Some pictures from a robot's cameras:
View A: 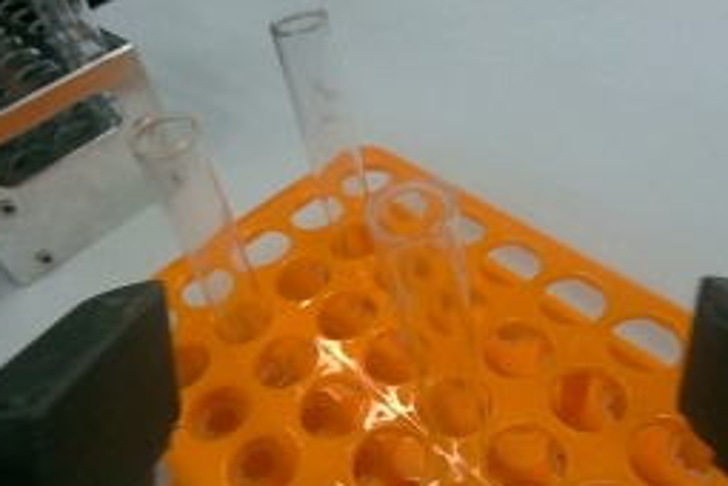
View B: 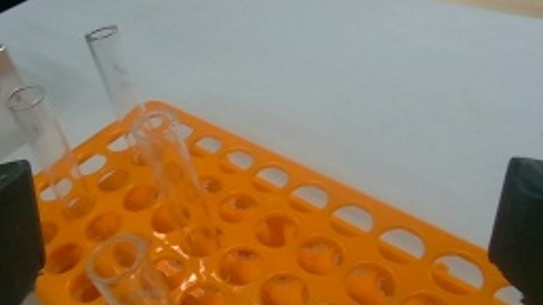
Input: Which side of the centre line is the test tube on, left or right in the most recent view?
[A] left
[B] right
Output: A
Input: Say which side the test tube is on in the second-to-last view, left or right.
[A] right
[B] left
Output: B
